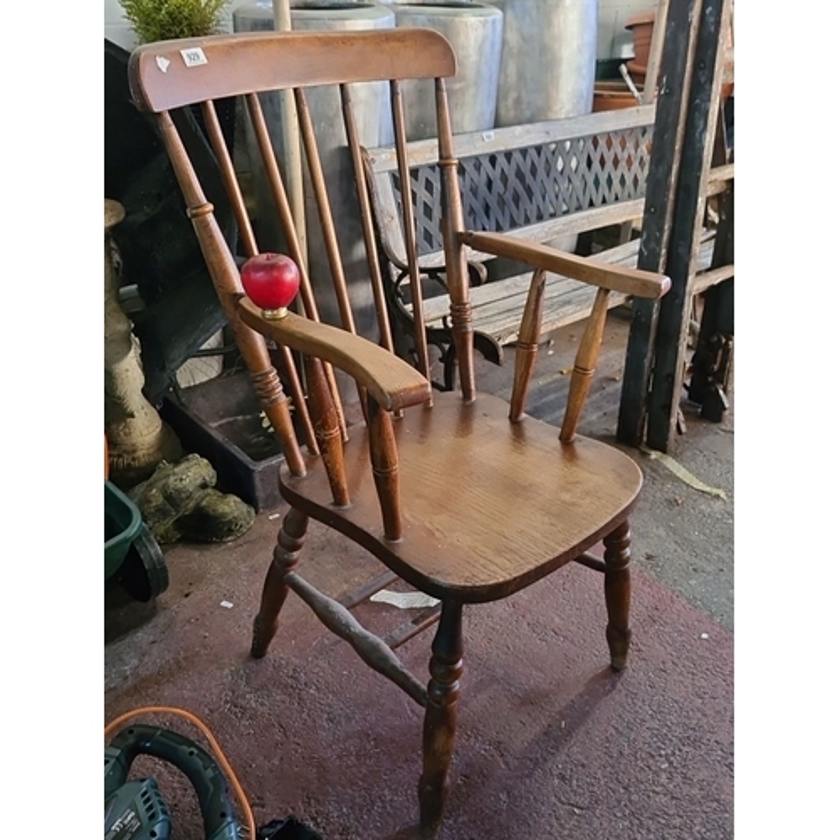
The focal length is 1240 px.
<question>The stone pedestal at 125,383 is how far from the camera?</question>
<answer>2.443 meters</answer>
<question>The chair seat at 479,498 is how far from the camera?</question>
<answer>1.829 meters</answer>
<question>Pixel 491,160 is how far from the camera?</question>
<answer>2.769 meters</answer>
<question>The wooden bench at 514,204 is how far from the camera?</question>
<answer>2.856 meters</answer>
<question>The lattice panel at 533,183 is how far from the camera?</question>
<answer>2.875 meters</answer>
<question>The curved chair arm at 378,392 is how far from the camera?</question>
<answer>1.537 meters</answer>
